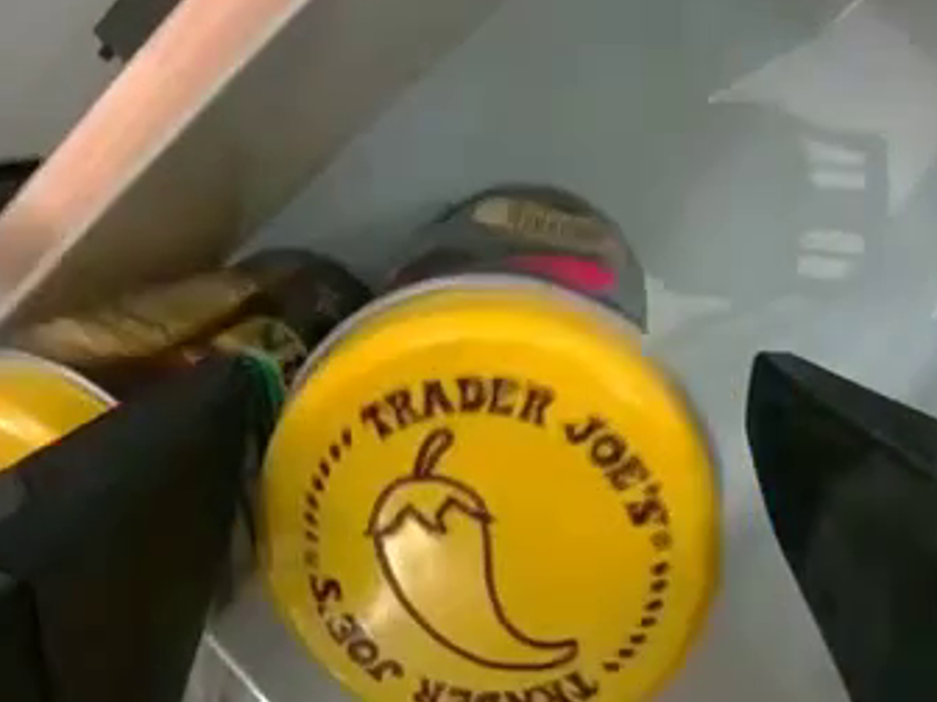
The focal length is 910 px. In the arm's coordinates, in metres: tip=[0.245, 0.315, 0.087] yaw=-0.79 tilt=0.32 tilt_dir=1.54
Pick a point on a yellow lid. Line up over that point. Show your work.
Yellow lid: at (486, 500)
Going straight down, the gripper lands at: (507, 400)
Offset right in the image: about 0.002 m
Offset up in the image: about 0.001 m
Image right, in the arm's axes = (cos(yaw), sin(yaw)) = (cos(-0.79), sin(-0.79)) = (0.704, -0.710)
Image up, in the arm's axes = (-sin(yaw), cos(yaw)) = (0.710, 0.704)
Move = offset right * image right + offset up * image up = 0.002 * (0.704, -0.710) + 0.001 * (0.710, 0.704) = (0.002, -0.001) m
Target = tip + move = (0.245, 0.315) + (0.002, -0.001) = (0.247, 0.314) m
Distance to move = sqrt(0.002^2 + (-0.001)^2) = 0.002 m
Lined up before the move (within 0.02 m)? 0.002 < 0.02, so yes
